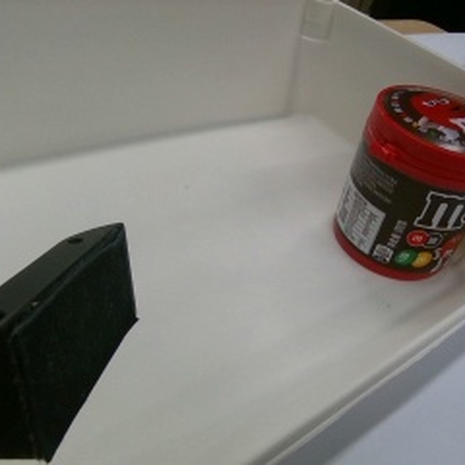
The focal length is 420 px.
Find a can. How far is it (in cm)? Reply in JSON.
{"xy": [436, 150], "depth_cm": 16.2}
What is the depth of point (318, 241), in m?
0.22
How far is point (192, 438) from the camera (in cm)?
14.2
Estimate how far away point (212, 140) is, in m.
0.27
